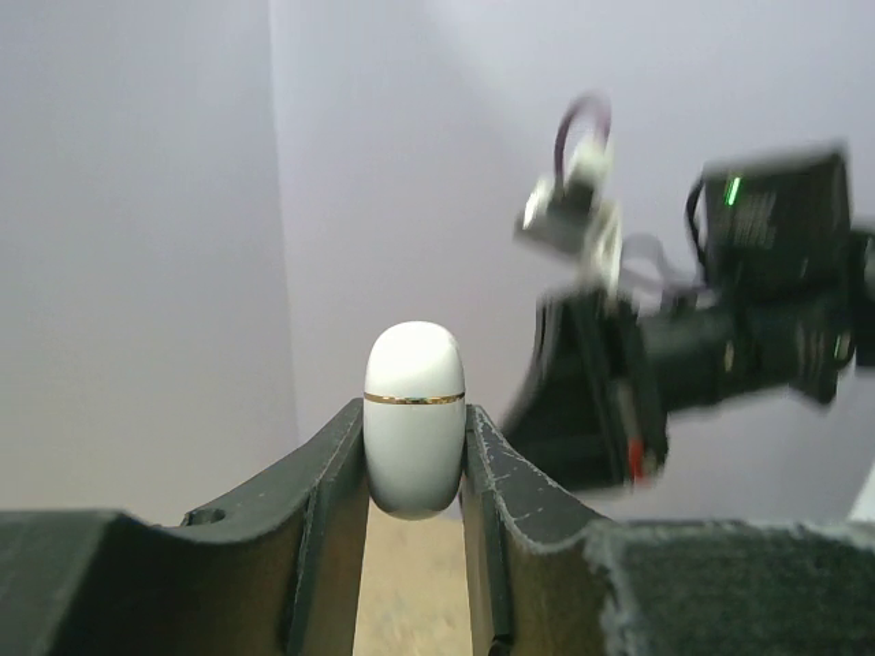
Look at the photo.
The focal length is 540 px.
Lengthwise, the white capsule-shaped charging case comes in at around 4 centimeters.
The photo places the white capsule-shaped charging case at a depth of 11 centimeters.
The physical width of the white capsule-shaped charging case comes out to 2 centimeters.
